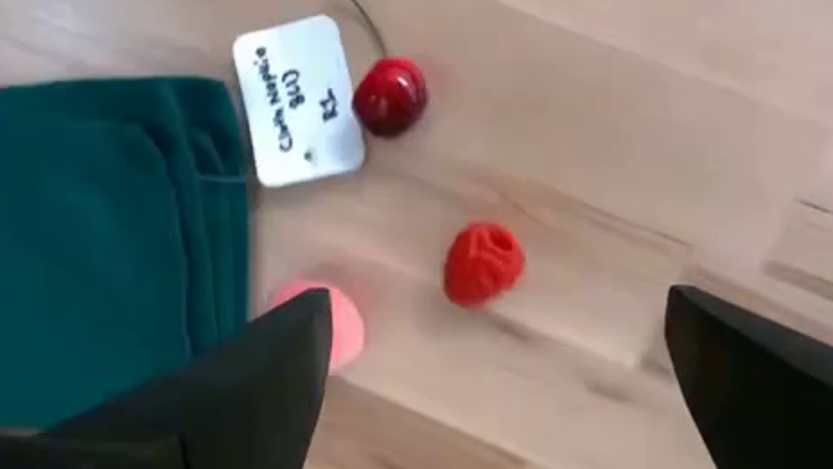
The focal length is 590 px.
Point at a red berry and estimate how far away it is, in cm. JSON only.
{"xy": [483, 263], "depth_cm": 16.9}
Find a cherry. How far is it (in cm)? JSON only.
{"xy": [390, 96], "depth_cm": 16.7}
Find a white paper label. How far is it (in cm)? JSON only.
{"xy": [297, 121], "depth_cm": 18.7}
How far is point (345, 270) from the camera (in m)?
0.196
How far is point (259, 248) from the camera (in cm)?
19.9
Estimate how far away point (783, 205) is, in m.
0.173
